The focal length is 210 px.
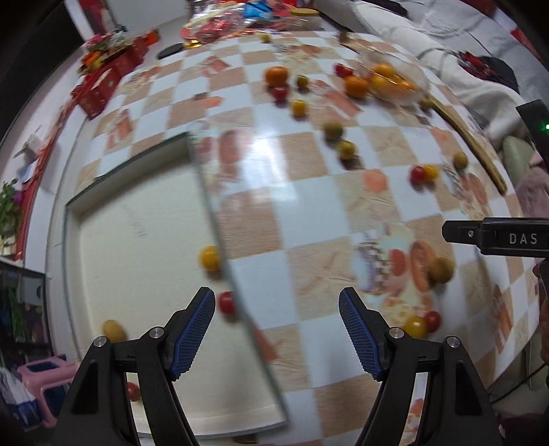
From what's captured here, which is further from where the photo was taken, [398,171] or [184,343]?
[398,171]

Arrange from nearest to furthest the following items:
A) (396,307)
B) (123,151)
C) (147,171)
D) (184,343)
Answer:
(184,343) → (396,307) → (147,171) → (123,151)

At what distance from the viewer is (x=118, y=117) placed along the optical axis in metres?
0.266

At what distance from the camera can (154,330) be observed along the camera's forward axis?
0.071 meters

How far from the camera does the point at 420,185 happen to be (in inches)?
7.94

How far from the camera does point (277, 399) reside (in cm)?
14.8

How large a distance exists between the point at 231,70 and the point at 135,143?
20.2cm

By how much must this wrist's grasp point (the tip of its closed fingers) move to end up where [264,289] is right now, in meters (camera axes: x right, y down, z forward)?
(-0.010, 0.013, 0.049)

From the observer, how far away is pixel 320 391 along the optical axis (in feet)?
0.489

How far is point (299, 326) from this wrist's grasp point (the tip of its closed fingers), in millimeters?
61

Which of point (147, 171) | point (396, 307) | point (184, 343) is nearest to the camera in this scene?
point (184, 343)

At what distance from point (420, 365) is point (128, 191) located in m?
0.301

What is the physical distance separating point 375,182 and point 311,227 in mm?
90

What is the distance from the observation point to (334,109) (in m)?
0.238

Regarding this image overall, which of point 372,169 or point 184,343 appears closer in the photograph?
point 184,343

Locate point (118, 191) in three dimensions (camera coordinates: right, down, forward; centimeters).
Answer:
(-20.0, -5.5, 21.1)

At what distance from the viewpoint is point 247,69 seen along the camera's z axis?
0.279 m

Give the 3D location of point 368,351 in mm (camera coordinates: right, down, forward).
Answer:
(37, 47, 70)

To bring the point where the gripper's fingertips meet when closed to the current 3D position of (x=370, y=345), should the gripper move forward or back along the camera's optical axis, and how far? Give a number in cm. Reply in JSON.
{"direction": "back", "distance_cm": 6.1}

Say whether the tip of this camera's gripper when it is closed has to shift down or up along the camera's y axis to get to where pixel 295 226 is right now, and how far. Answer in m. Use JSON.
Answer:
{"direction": "up", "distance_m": 0.042}

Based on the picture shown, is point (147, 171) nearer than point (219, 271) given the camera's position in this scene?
No

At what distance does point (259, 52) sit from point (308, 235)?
0.377 meters

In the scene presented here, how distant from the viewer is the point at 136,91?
290mm

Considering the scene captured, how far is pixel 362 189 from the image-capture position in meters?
0.202

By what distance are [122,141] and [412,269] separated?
1.397 ft

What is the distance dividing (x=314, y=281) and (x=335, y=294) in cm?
2.2

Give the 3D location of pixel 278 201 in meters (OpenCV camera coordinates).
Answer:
(0.002, -0.032, 0.202)
